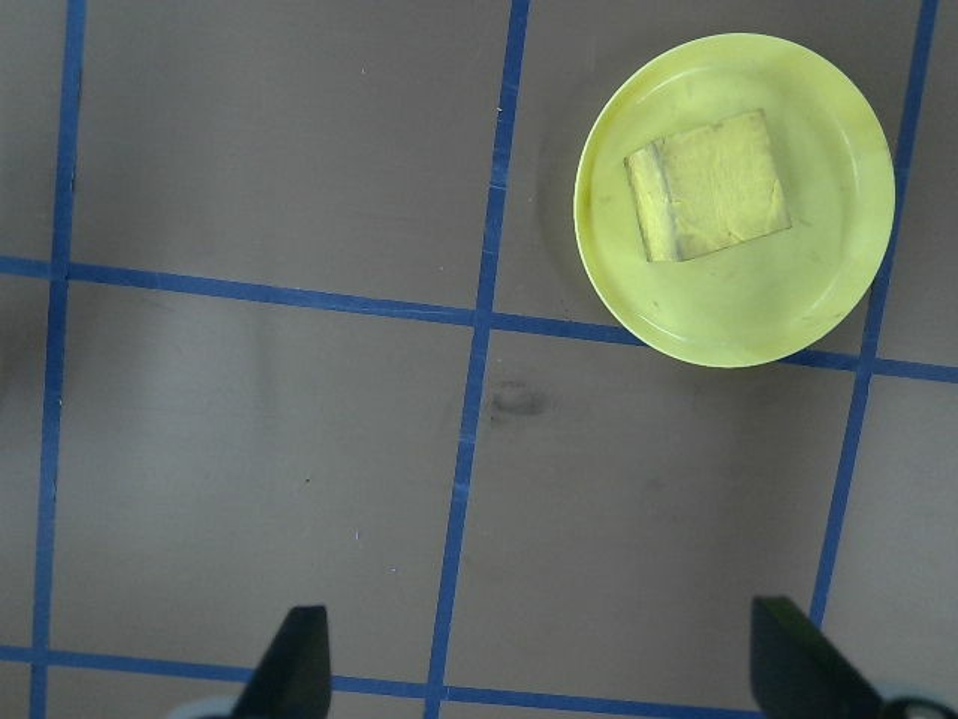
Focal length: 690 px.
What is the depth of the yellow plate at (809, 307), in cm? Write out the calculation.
True size ≈ 18.4 cm
Edges: (734, 33), (734, 367)
Size in the image = 367 − 33 = 334 px
Distance from the camera = focal length × true size ÷ size in the image = 690 × 18.4 ÷ 334 = 38.0 cm
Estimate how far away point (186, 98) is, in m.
0.38
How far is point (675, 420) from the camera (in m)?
0.42
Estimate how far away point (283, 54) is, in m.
0.38
